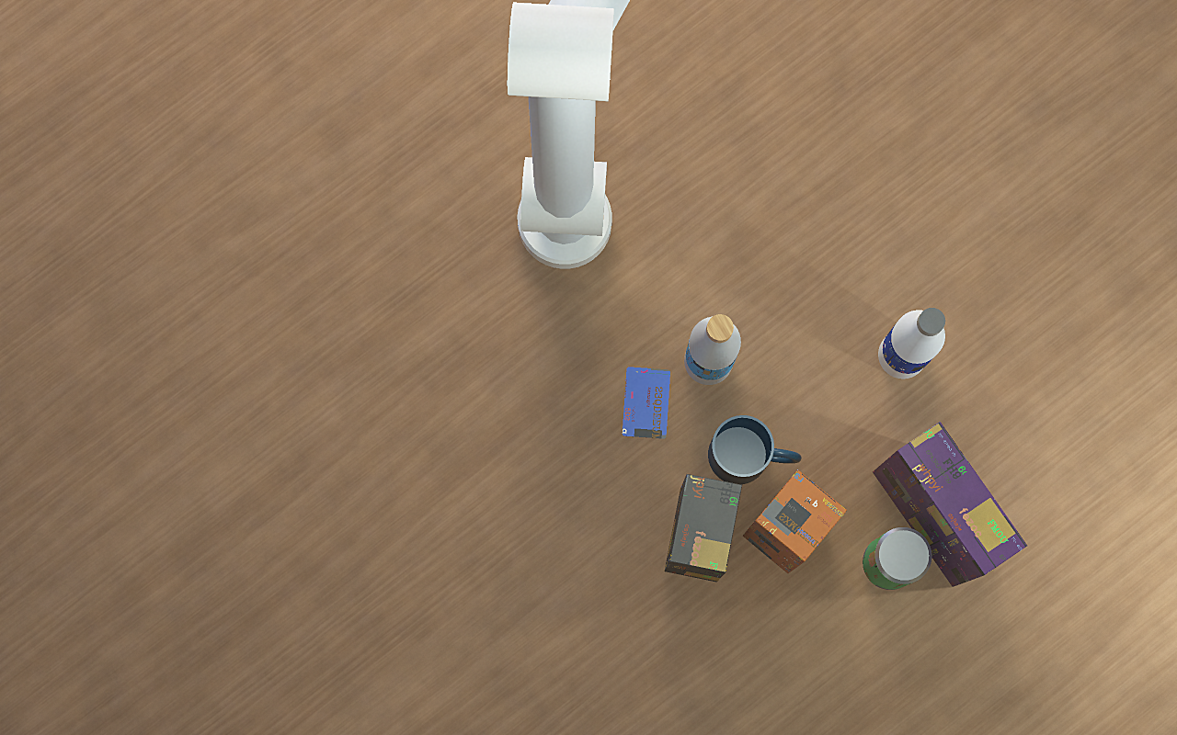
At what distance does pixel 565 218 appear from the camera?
2532 mm

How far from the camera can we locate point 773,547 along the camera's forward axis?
8.267ft

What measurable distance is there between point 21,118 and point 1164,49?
1441 mm

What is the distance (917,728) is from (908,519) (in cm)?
25.0

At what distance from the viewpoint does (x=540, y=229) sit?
8.371 feet

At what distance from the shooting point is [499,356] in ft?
8.783

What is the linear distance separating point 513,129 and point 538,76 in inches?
26.78

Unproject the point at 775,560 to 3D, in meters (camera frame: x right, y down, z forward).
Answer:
(0.225, 0.233, 2.614)

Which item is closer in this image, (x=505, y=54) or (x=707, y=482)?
(x=707, y=482)

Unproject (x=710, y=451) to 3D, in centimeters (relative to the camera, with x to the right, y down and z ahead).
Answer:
(14.6, 10.1, 260.9)

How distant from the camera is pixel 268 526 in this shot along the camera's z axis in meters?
2.642

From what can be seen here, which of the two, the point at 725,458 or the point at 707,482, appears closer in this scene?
the point at 707,482

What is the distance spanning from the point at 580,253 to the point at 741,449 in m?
0.311

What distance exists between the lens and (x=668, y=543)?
2.640 meters

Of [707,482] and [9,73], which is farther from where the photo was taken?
[9,73]

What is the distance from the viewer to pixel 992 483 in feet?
8.705

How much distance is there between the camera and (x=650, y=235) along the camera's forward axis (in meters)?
2.702
